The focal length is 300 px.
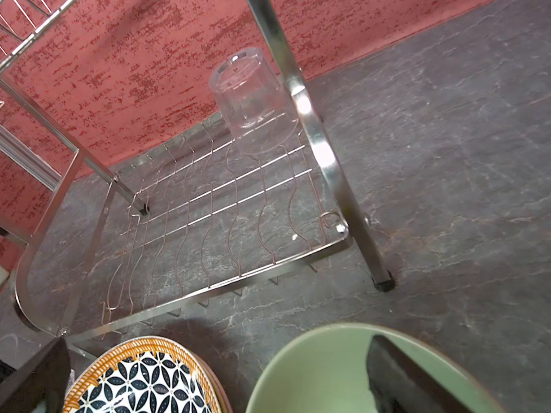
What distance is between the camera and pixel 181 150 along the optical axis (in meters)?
0.564

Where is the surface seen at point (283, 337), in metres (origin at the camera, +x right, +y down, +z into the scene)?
(0.004, 0.110, 0.290)

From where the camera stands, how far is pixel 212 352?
0.307 m

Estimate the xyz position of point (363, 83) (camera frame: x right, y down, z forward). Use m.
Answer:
(0.118, -0.162, 0.446)

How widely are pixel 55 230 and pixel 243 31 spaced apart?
1.862 feet

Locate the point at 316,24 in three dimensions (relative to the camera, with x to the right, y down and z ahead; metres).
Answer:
(0.059, -0.264, 0.474)

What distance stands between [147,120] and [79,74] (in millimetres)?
158

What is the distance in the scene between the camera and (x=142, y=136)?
65.2cm

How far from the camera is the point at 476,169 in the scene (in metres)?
0.312

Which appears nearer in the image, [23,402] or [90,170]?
[23,402]

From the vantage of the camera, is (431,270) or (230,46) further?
(230,46)

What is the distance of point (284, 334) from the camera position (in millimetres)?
291

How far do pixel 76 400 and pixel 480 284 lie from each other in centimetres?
36.1

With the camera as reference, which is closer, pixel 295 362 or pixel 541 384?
pixel 295 362

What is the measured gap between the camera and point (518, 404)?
220mm

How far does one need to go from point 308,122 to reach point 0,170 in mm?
839

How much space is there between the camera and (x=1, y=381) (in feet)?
0.819

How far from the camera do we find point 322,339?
0.179 m

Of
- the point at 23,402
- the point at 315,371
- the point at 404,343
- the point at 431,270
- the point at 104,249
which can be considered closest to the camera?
the point at 23,402

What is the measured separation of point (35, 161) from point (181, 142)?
47.6 centimetres

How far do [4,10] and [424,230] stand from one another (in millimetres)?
704

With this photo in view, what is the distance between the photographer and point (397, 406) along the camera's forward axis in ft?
0.308

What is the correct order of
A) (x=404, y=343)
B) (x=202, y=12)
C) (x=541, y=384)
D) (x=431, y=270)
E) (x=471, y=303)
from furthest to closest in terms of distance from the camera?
(x=202, y=12) → (x=431, y=270) → (x=471, y=303) → (x=541, y=384) → (x=404, y=343)
